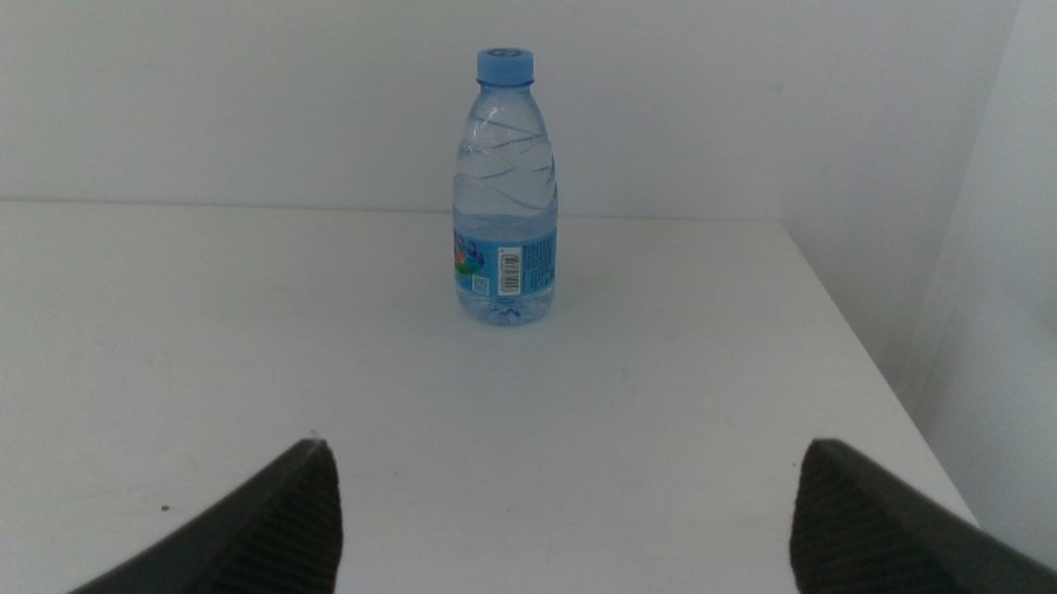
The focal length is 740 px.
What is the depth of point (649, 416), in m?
0.40
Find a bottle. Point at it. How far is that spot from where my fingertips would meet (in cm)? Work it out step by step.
Where the fingertips would meet: at (564, 502), depth ≈ 11.9 cm
Bottle: at (504, 207), depth ≈ 44.3 cm
Forward = object depth − fingertip depth = 44.3 − 11.9 = 32.4 cm
Right of the fingertips ≈ -1.5 cm
Down from the fingertips ≈ -8.8 cm
Total distance = √(forward² + right² + down²) = √(32.4² + (-1.5)² + (-8.8)²) = 33.6 cm
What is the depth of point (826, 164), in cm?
61.3
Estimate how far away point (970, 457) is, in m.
0.60
